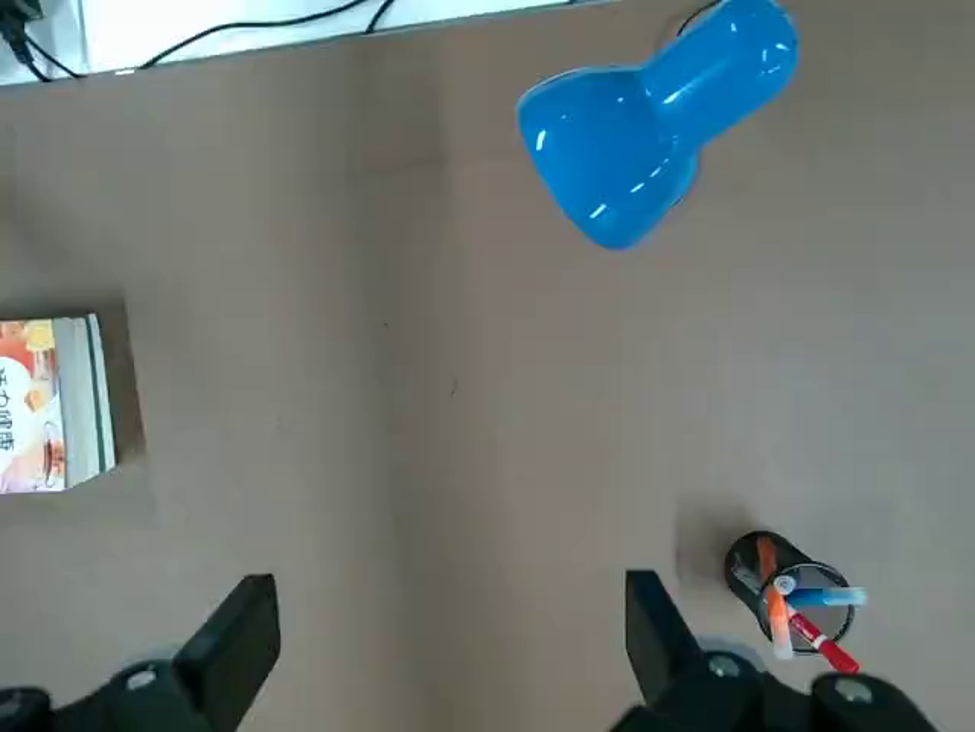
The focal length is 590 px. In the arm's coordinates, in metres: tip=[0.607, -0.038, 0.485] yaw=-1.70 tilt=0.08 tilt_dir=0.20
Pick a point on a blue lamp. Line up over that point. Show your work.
Blue lamp: at (617, 133)
Where the gripper would land: (495, 400)
Error right in the image ≈ 0.072 m
Error up in the image ≈ 0.169 m
Image right, in the arm's axes = (cos(yaw), sin(yaw)) = (cos(-1.70), sin(-1.70)) = (-0.129, -0.992)
Image up, in the arm's axes = (-sin(yaw), cos(yaw)) = (0.992, -0.129)
Move = error right * image right + error up * image up = 0.072 * (-0.129, -0.992) + 0.169 * (0.992, -0.129) = (0.158, -0.093) m
Goal = tip + move = (0.607, -0.038) + (0.158, -0.093) = (0.765, -0.131) m
Length of the move = sqrt(0.158^2 + (-0.093)^2) = 0.183 m
Lined up already (within 0.02 m)? 0.183 >= 0.02, so no
